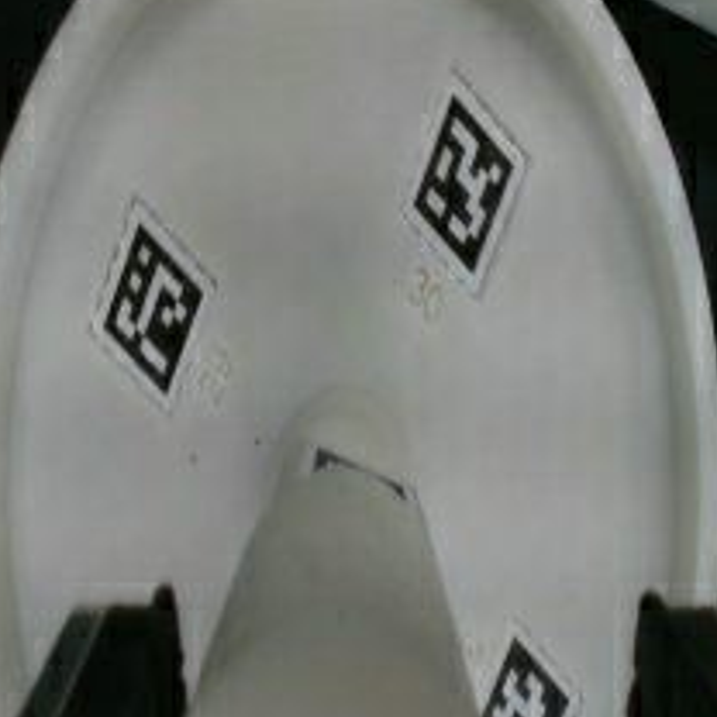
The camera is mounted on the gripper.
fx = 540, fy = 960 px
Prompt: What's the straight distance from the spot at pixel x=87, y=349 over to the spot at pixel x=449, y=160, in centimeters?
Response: 10.2

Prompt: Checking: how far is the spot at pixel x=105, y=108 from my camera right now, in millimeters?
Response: 143

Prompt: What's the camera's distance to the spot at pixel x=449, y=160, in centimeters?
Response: 14.7

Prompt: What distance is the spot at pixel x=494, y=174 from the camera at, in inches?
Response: 5.8

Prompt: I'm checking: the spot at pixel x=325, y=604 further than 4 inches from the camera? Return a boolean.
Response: False

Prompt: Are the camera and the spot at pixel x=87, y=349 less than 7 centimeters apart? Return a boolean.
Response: False

